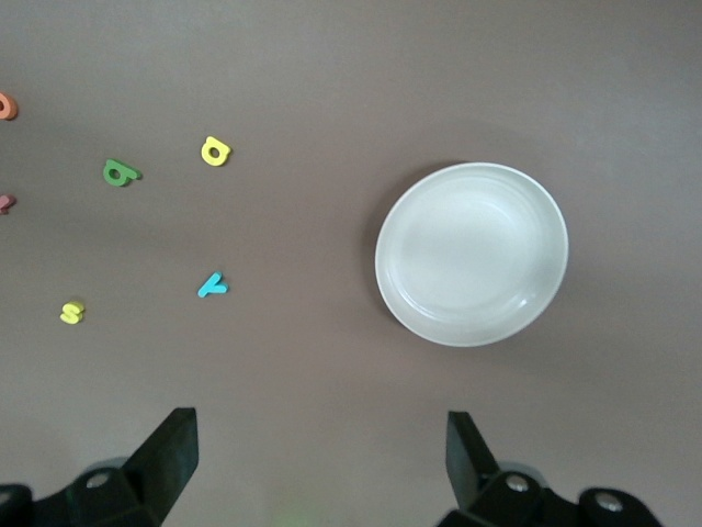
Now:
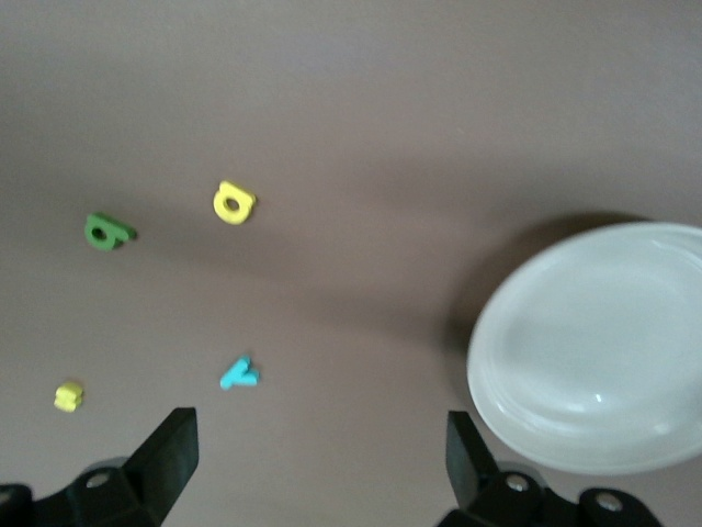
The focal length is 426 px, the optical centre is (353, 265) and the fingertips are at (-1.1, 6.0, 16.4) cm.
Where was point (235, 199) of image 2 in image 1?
[217, 148]
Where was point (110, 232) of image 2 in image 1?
[123, 172]
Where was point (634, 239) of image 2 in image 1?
[473, 174]
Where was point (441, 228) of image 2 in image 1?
[354, 171]
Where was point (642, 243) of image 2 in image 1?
[479, 177]
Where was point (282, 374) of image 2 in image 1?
[245, 283]
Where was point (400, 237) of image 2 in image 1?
[328, 177]
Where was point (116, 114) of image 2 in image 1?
[134, 88]
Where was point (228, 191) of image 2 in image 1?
[212, 143]
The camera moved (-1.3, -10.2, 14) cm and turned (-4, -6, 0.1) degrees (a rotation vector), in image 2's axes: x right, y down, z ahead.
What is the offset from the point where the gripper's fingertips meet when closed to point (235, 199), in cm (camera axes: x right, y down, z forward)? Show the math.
Same point in image 1: (217, 148)
Lens distortion: small
With the camera's turn undone = (217, 148) rotated by (4, 6, -0.1) degrees = (262, 119)
Shift in y = 119 - 199 = -80 px
Pixels from centre = 119 - 265 = -146 px
Depth = (focal length * move down - pixels from centre * move ahead) / shift = (426 * (-10.2) - (-146) * 14) / (-80) = (-4345.2 - (-2044)) / (-80) = -2301.2 / (-80) = 28.8 cm
Right of the camera = (x - centre x) * depth / focal length = (235 - 353) * 28.8 / 426 = -8.0 cm
Down from the camera = (y - centre y) * depth / focal length = (199 - 265) * 28.8 / 426 = -4.5 cm
Offset = (right, down, depth) - fingertips = (-8.0, -4.5, 28.8) - (-1.1, 6.0, 16.4) = (-6.9, -10.5, 12.4) cm
Is that point where the fingertips would close? no
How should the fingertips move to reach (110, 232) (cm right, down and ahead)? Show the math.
Same point in image 1: (123, 172)
Lens distortion: small
With the camera's turn undone = (123, 172) rotated by (4, 6, -0.1) degrees = (174, 146)
Shift in y = 146 - 232 = -86 px
Pixels from centre = 146 - 265 = -119 px
Depth = (focal length * move down - pixels from centre * move ahead) / shift = (426 * (-10.2) - (-119) * 14) / (-86) = (-4345.2 - (-1666)) / (-86) = -2679.2 / (-86) = 31.2 cm
Right of the camera: about -18.0 cm
Down from the camera: about -2.4 cm
Offset = (right, down, depth) - fingertips = (-18.0, -2.4, 31.2) - (-1.1, 6.0, 16.4) = (-16.9, -8.4, 14.8) cm
Is that point where the fingertips would close? no
